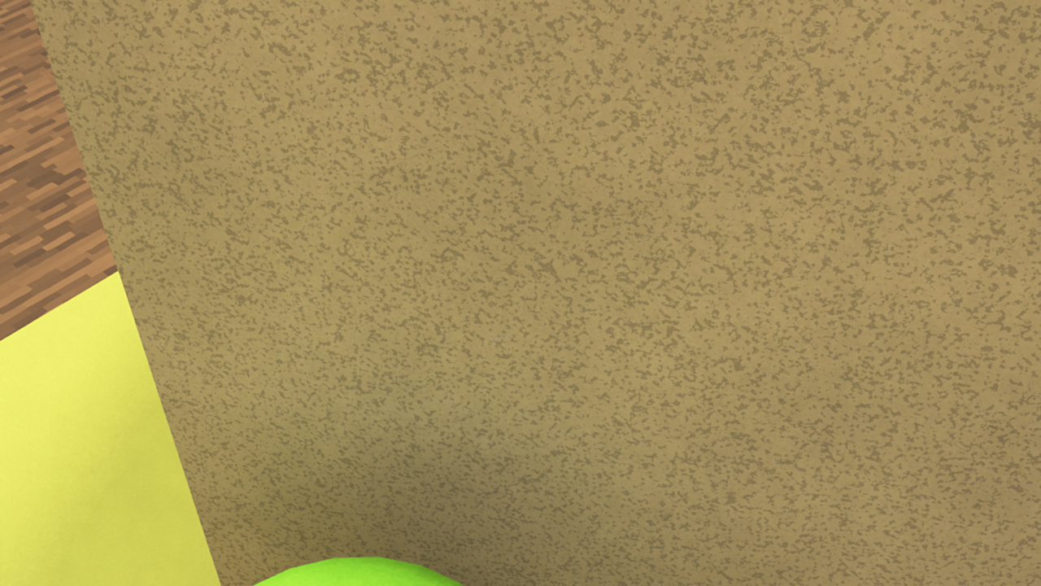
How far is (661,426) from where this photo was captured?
22.1 centimetres

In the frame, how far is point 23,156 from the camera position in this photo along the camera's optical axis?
1.579m

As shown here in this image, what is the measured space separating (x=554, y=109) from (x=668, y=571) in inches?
4.26

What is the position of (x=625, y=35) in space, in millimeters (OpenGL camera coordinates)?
(14, 36, -171)

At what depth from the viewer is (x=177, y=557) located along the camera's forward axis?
0.309 m

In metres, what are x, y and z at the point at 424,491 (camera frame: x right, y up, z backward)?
(-0.019, -0.040, -0.250)

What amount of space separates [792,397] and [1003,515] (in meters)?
0.044

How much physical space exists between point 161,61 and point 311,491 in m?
0.102

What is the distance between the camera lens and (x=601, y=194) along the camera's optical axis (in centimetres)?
19.0

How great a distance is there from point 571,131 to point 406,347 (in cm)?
5.9

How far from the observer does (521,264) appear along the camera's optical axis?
0.204m

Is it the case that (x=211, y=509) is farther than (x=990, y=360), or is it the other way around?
(x=211, y=509)

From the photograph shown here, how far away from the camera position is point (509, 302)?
210 mm

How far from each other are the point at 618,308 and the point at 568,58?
47mm

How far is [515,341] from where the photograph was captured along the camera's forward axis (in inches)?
8.49

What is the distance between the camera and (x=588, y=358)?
0.702 ft

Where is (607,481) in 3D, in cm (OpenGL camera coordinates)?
(1.6, -3.6, -23.4)

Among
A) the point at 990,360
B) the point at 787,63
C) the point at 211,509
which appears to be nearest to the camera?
the point at 787,63

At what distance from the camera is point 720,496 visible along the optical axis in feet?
0.752

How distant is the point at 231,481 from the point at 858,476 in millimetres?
129

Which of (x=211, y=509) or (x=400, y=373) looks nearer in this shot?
(x=400, y=373)

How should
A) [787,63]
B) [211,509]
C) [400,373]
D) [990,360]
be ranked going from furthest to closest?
[211,509], [400,373], [990,360], [787,63]
